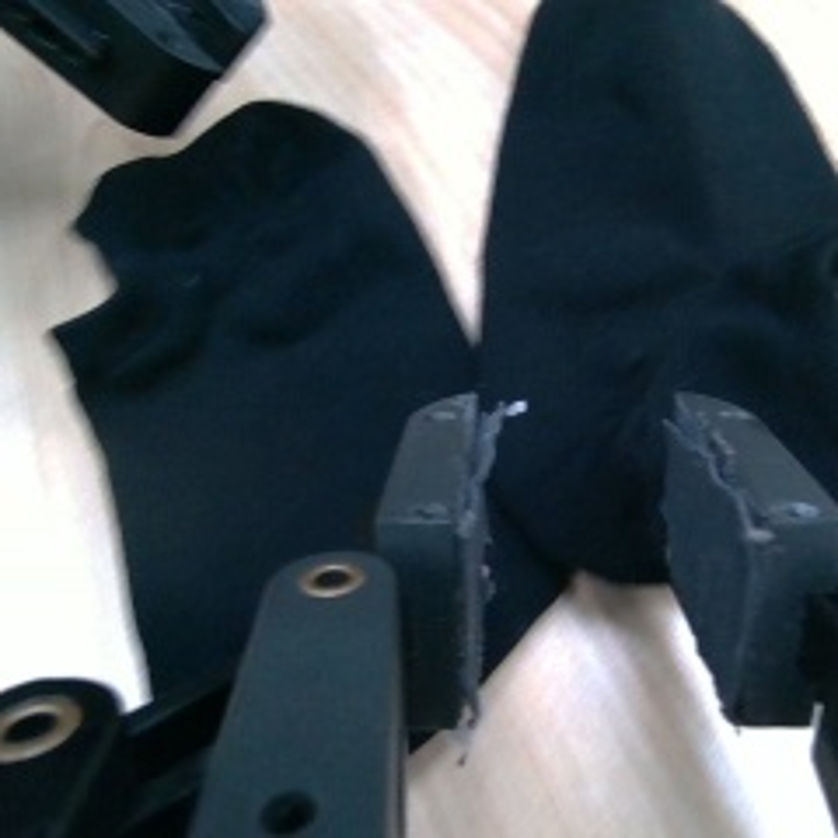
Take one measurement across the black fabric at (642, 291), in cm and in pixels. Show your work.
Physical size ≈ 7.1 cm
Endpoints: (487, 291), (836, 291)
Size in pixels = 836 - 487 = 349 px
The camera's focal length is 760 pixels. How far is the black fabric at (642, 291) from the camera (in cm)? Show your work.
Distance = focal length * physical size / size in pixels = 760 * 7.1 / 349 = 15.5 cm
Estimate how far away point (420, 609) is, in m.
0.076
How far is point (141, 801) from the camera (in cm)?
6.1
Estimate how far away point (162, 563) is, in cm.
14.7
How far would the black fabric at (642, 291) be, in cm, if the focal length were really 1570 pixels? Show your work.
Distance = focal length * physical size / size in pixels = 1570 * 7.1 / 349 = 31.9 cm
